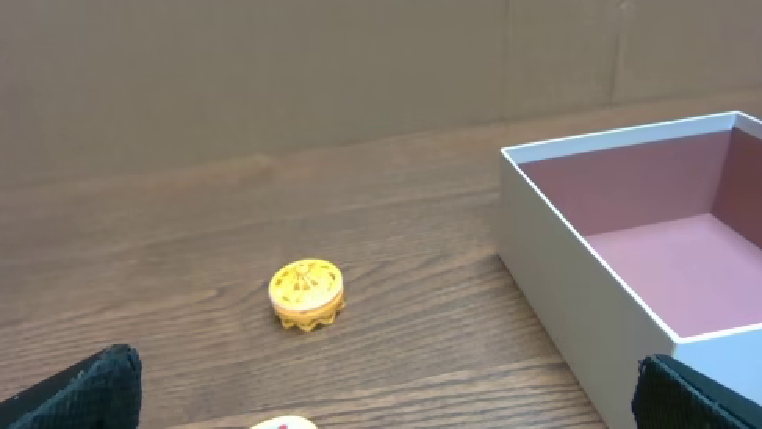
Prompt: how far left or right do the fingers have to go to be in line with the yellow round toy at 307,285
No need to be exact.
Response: 6 cm left.

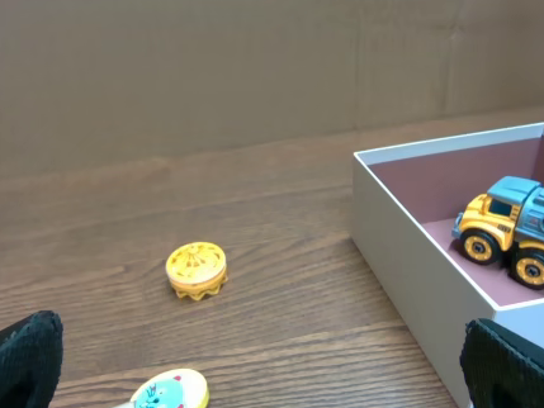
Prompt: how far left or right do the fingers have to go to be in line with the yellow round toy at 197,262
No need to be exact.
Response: 6 cm left.

